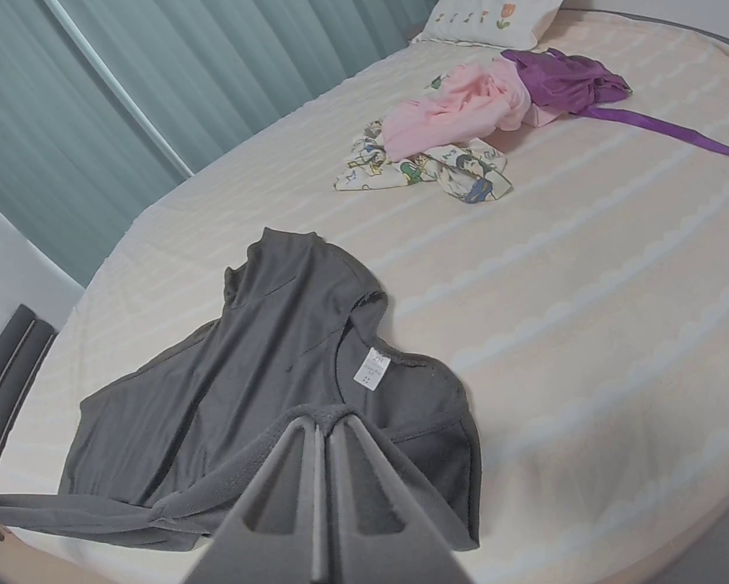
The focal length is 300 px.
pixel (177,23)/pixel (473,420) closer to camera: pixel (473,420)
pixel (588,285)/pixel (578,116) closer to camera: pixel (588,285)
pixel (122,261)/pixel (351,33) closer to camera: pixel (122,261)
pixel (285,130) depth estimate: 0.973 metres
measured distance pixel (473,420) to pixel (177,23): 1.824 metres
